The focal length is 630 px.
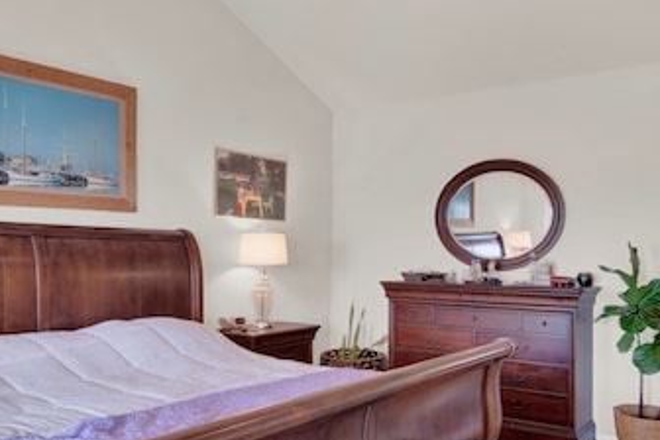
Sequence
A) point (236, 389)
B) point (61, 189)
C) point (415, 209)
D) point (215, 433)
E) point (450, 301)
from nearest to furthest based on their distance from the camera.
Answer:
point (215, 433)
point (236, 389)
point (61, 189)
point (450, 301)
point (415, 209)

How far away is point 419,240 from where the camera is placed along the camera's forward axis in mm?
5046

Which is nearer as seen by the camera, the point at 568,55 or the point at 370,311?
the point at 568,55

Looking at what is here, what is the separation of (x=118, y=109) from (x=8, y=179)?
2.58 feet

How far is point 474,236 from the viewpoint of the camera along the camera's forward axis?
4.74 m

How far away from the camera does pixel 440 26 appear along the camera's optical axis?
4.24 metres

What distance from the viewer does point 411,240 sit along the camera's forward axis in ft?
16.7

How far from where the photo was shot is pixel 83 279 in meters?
3.46

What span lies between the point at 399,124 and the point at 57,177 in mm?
2693

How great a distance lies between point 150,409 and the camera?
2.25 meters

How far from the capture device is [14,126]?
3435 millimetres

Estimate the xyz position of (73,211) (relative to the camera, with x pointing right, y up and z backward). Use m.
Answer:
(-1.42, 0.04, -3.64)

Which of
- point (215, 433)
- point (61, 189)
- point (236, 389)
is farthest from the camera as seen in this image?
point (61, 189)

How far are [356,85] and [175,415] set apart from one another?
3570 mm

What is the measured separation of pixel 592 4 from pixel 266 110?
2396mm

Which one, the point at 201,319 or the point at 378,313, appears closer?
the point at 201,319

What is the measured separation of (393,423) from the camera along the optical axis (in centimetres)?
219

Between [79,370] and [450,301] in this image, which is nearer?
[79,370]

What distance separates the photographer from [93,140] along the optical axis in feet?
12.4

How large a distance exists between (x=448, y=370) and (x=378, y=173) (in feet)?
10.6

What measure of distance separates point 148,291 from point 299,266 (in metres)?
1.63

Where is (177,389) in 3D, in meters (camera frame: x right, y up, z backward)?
(-0.63, -0.71, -2.61)

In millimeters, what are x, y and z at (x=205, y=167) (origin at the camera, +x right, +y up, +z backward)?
(-835, 341, -4400)
